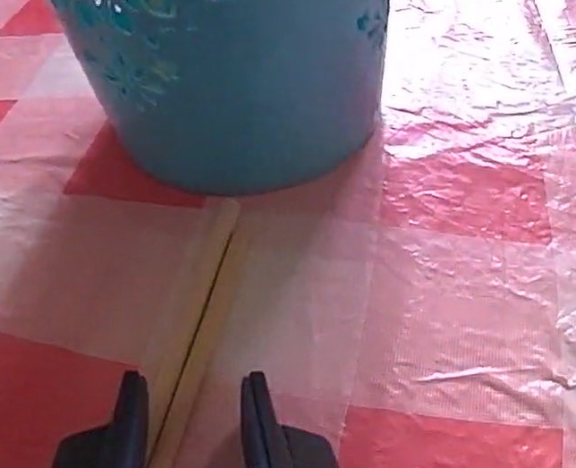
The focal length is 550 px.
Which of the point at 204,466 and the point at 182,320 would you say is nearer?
the point at 204,466

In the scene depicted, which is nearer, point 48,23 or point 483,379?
point 483,379

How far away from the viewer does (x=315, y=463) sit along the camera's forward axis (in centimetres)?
9.1

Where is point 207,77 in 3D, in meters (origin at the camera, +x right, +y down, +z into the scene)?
(-0.020, -0.041, 0.138)

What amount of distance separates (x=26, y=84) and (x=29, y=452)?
0.591 ft

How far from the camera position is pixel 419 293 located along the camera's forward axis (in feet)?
0.482

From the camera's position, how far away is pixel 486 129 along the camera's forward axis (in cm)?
18.6

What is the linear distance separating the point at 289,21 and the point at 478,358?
3.78 inches

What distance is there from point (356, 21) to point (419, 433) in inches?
4.20

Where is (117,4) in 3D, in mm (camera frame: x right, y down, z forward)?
(-40, -56, 121)

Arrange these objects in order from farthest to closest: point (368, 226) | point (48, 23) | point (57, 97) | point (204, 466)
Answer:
point (48, 23) > point (57, 97) > point (368, 226) > point (204, 466)

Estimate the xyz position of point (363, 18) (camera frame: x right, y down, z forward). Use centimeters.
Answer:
(2.3, -6.0, 14.5)

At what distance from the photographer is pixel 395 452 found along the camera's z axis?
119 mm

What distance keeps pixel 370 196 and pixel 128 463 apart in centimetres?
11.2

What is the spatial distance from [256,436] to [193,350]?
0.153 ft

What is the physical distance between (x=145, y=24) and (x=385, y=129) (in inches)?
3.76

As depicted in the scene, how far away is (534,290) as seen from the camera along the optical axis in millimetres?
143

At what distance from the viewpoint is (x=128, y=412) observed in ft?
0.331

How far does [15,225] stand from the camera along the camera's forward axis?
6.90 inches

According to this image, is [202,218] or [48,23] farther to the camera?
[48,23]

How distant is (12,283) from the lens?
0.159m

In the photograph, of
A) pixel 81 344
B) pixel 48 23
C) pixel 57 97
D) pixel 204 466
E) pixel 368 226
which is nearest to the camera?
pixel 204 466

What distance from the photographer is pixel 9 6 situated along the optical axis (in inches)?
11.42
